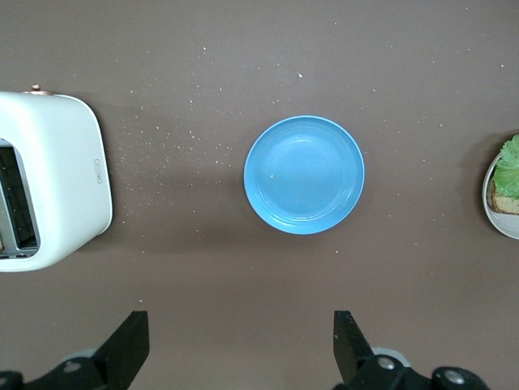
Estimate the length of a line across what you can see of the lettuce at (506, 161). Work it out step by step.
True size ≈ 8.8 cm
Edge pixels: (506, 142), (506, 196)
Size in the image = 196 - 142 = 54 px
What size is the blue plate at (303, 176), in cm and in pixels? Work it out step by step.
True size ≈ 19.8 cm
Edge pixels: (244, 174), (364, 174)
Size in the image = 364 - 244 = 120 px
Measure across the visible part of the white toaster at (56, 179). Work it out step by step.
True size ≈ 22.8 cm
Edge pixels: (56, 95), (56, 262)
Size in the image = 262 - 95 = 167 px
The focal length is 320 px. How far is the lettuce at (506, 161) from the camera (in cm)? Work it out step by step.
Distance = focal length · true size / size in the image = 320 · 8.8 / 54 = 52.1 cm
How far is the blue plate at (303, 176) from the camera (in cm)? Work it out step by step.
Distance = focal length · true size / size in the image = 320 · 19.8 / 120 = 52.8 cm
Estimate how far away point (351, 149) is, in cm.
51.0
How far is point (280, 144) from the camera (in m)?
0.516
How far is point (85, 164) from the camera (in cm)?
45.2
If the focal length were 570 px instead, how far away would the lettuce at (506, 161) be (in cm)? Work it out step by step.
Distance = focal length · true size / size in the image = 570 · 8.8 / 54 = 92.9 cm
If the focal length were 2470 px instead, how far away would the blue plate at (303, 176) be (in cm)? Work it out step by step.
Distance = focal length · true size / size in the image = 2470 · 19.8 / 120 = 407.6 cm
